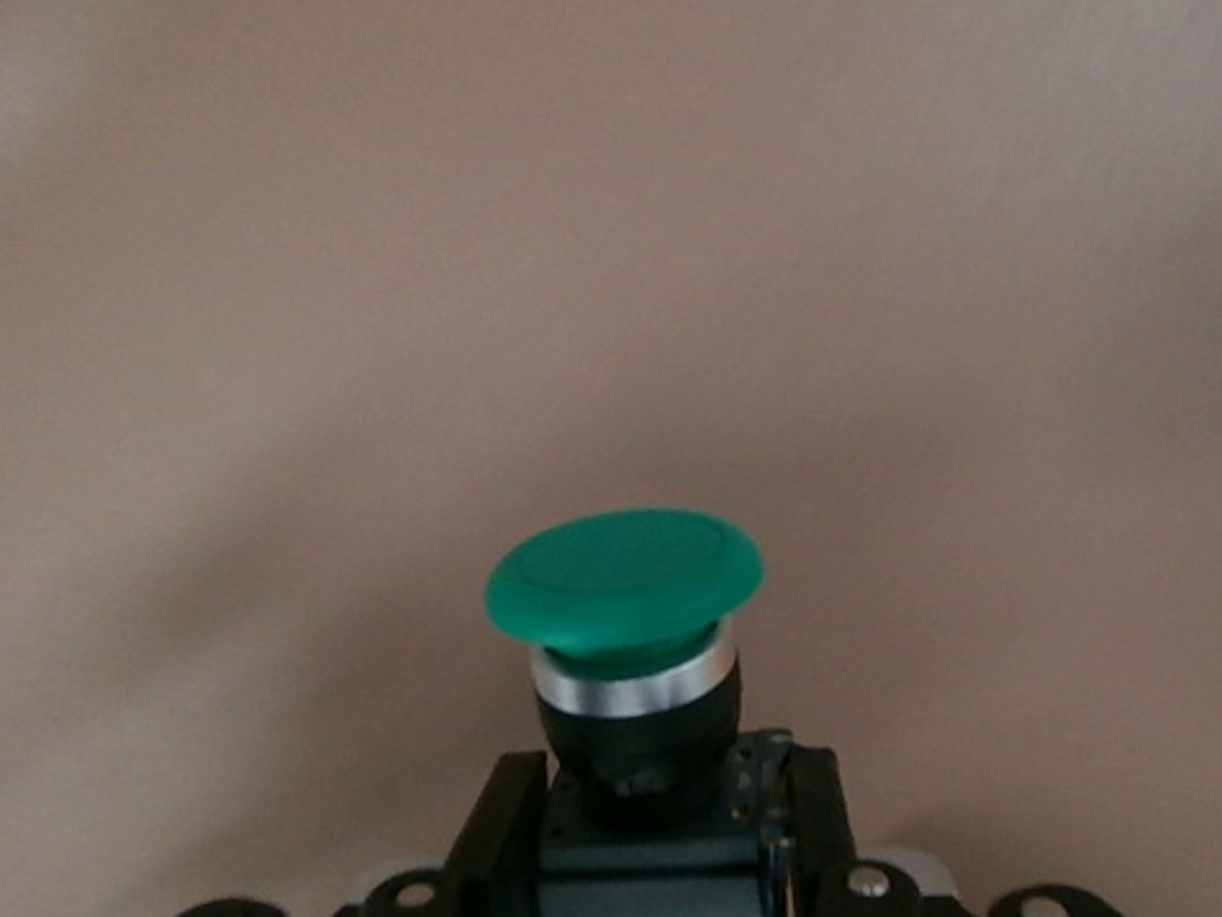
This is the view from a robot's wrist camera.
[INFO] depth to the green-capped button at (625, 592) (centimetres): 14
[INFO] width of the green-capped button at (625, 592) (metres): 0.04
